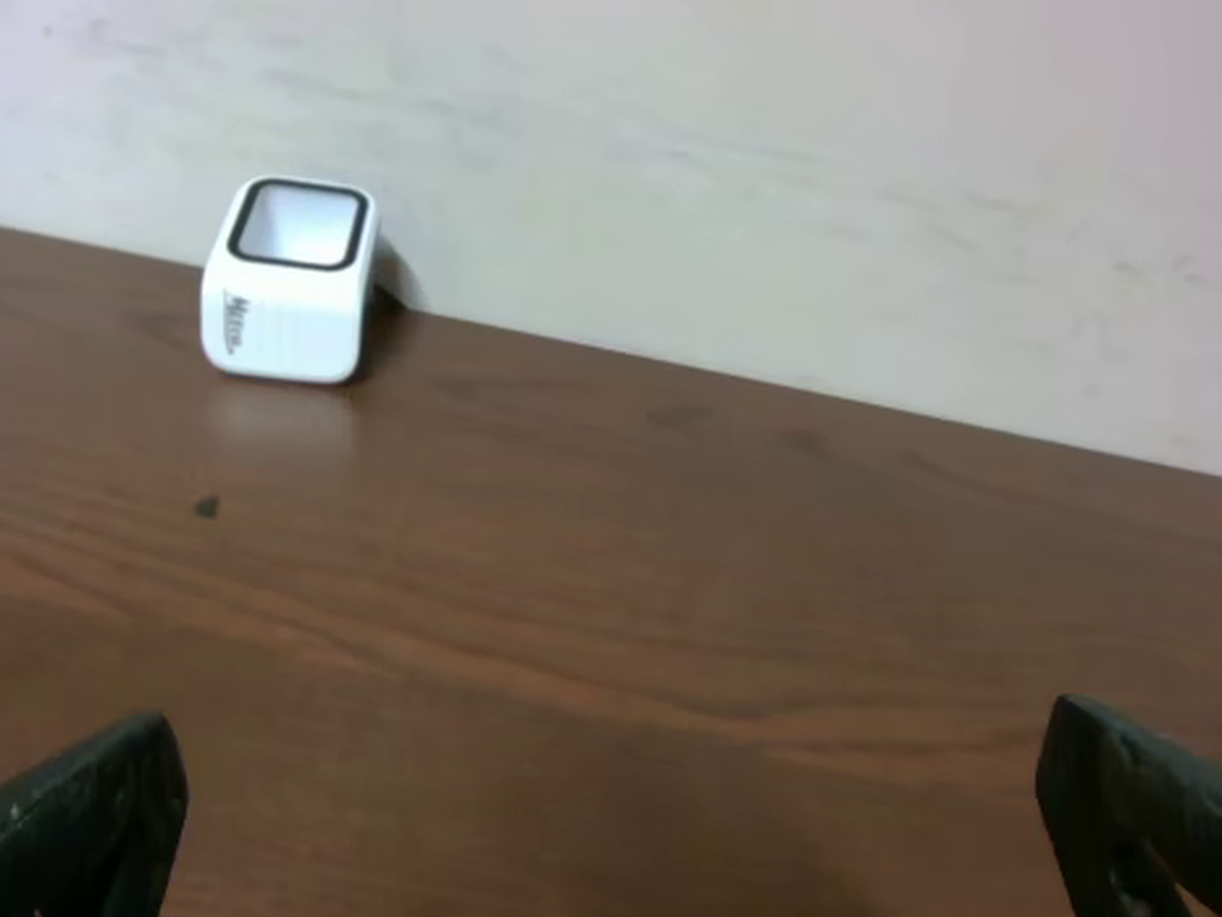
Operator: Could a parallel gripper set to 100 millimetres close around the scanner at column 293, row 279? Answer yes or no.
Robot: yes
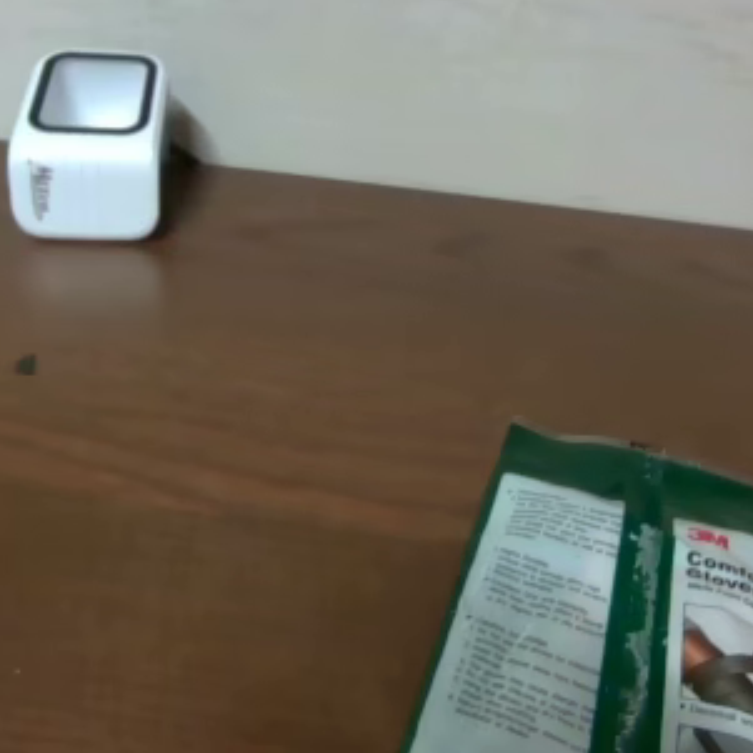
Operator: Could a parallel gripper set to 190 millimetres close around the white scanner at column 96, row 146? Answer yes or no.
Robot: yes
